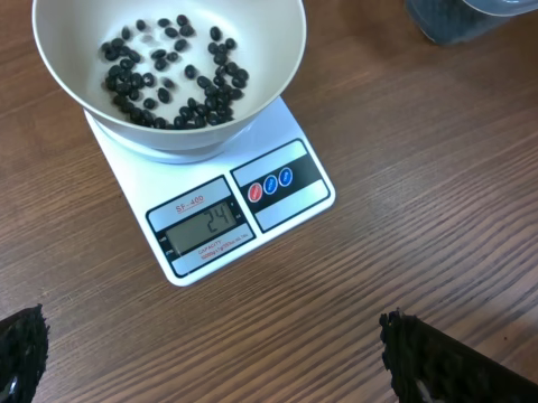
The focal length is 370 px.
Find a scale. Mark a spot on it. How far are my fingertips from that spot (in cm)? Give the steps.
Where the fingertips would meet: at (220, 331), depth ≈ 9.5 cm
Scale: at (219, 196), depth ≈ 27.9 cm
Forward = object depth − fingertip depth = 27.9 − 9.5 = 18.4 cm
Right of the fingertips ≈ -0.3 cm
Down from the fingertips ≈ -3.8 cm
Total distance = √(forward² + right² + down²) = √(18.4² + (-0.3)² + (-3.8)²) = 18.8 cm
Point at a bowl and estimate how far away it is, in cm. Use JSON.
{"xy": [77, 24], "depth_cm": 25.1}
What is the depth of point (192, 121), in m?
0.28
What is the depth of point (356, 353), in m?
0.28
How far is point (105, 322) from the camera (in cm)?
26.5
